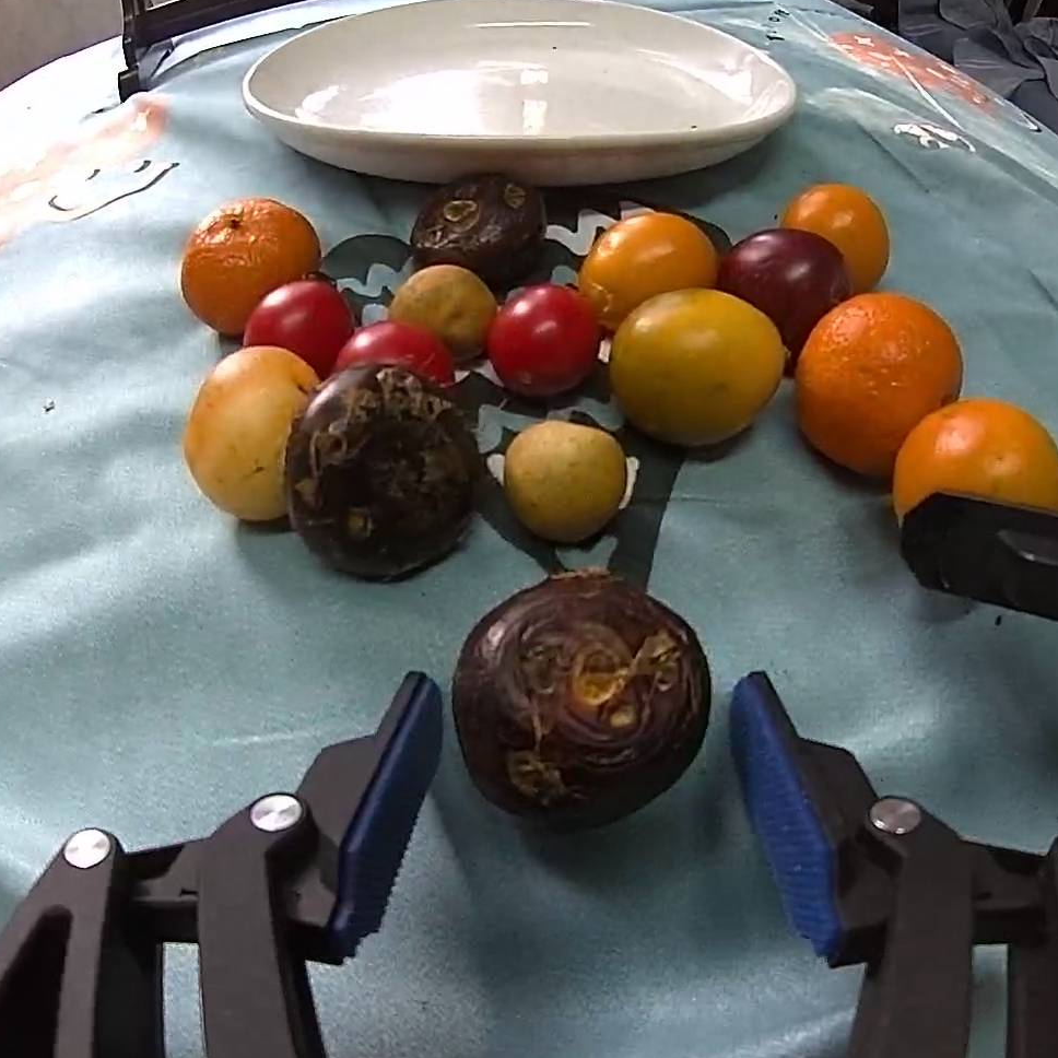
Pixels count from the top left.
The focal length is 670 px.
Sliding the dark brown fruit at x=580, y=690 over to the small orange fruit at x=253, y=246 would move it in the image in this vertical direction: up.
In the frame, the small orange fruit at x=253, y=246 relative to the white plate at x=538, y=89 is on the left.
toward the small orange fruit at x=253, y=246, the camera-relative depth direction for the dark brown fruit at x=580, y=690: farther
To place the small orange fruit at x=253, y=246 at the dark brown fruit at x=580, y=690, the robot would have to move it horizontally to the right in the image.
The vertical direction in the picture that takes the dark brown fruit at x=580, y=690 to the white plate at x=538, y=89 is up.
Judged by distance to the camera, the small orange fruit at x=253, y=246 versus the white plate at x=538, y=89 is closer.
